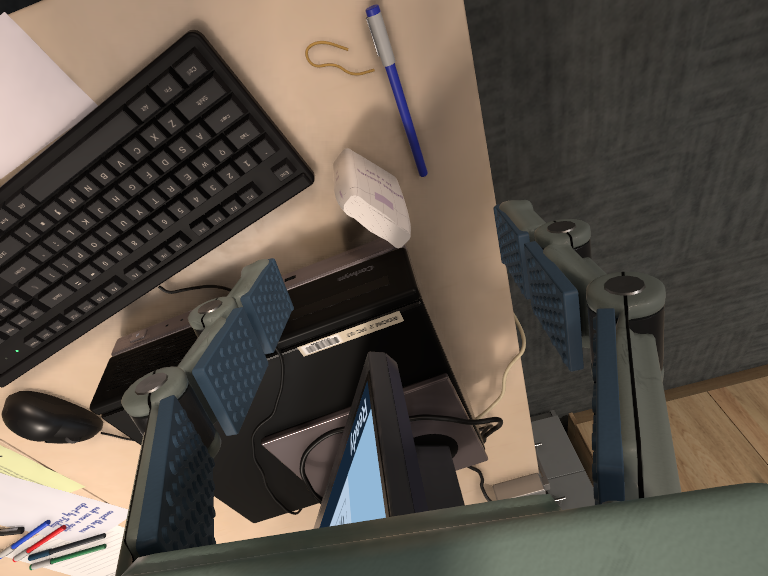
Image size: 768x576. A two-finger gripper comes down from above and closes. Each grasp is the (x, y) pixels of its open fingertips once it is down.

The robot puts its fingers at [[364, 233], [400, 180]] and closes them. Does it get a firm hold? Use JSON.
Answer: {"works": true}

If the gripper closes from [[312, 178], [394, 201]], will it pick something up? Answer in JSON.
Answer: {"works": false, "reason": "finger_hits_object"}

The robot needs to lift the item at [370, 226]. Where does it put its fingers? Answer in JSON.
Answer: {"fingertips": [[328, 174], [413, 227]]}

